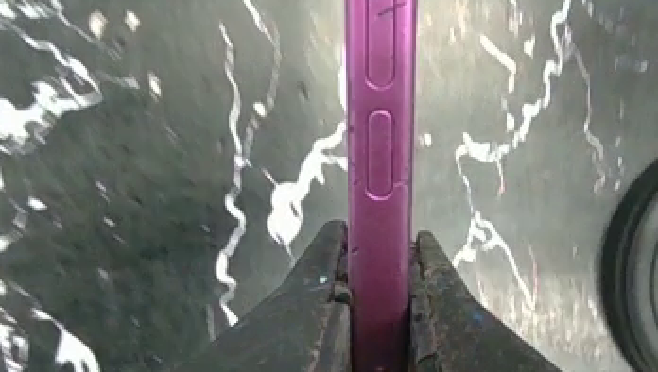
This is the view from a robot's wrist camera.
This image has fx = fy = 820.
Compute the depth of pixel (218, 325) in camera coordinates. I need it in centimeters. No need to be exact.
30 cm
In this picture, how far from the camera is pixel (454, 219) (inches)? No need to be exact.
12 in
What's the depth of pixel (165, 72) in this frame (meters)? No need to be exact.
0.29 m
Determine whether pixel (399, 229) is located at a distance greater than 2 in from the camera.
yes
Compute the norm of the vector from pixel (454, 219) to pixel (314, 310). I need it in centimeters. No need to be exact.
20 cm
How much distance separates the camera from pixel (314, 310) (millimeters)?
103 mm
